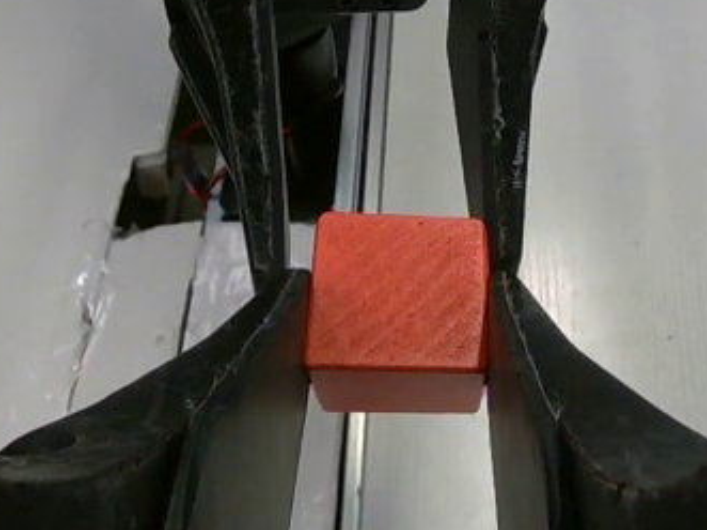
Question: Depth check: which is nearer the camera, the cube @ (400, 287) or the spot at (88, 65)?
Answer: Closer: the cube @ (400, 287)

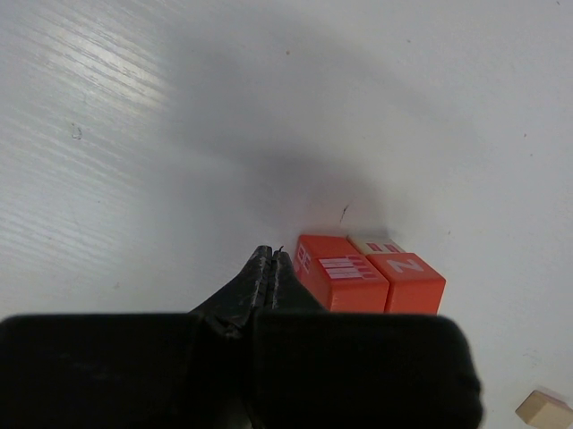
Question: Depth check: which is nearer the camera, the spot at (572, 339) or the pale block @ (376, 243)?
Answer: Closer: the pale block @ (376, 243)

